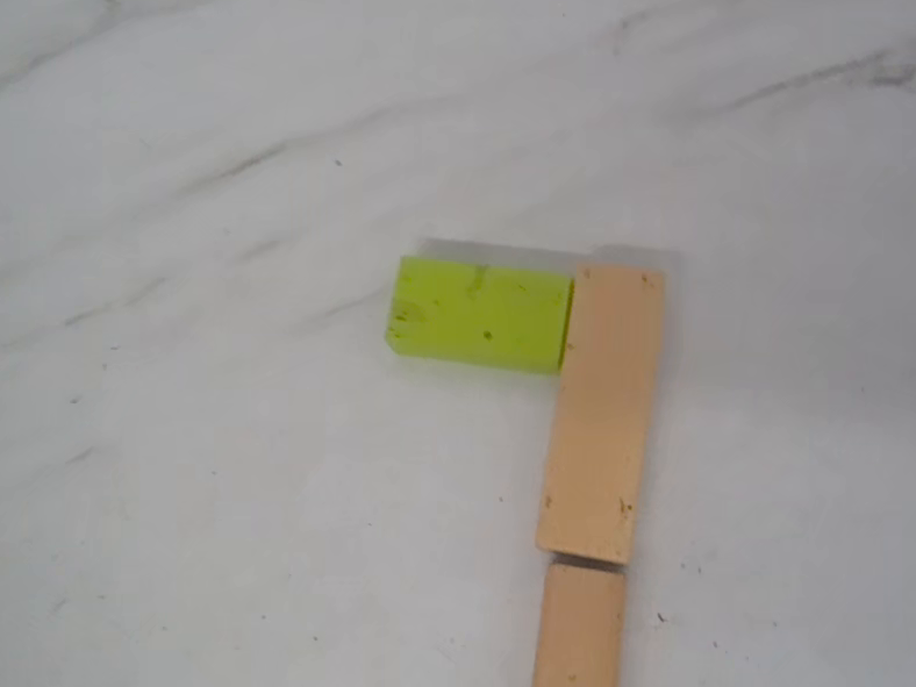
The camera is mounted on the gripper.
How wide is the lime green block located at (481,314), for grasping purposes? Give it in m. about 0.032 m
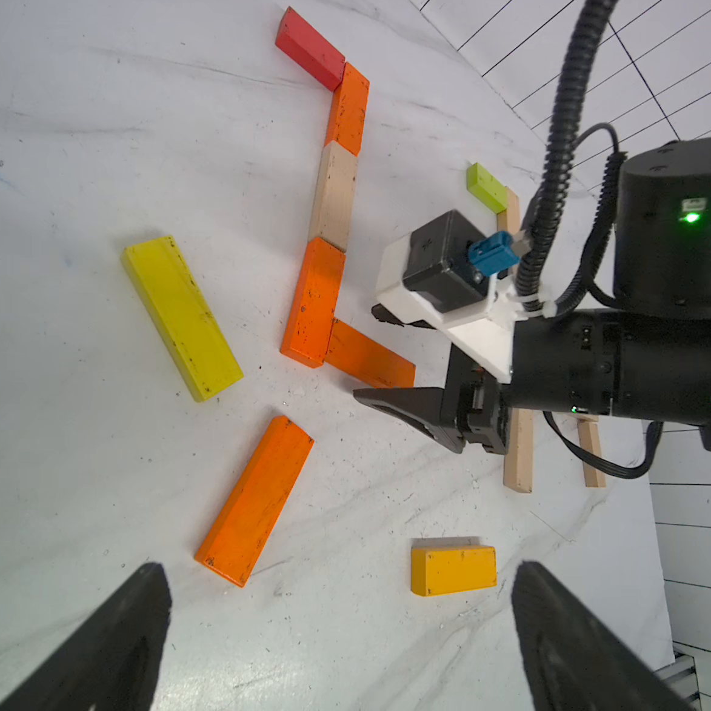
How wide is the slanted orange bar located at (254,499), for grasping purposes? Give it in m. about 0.031 m
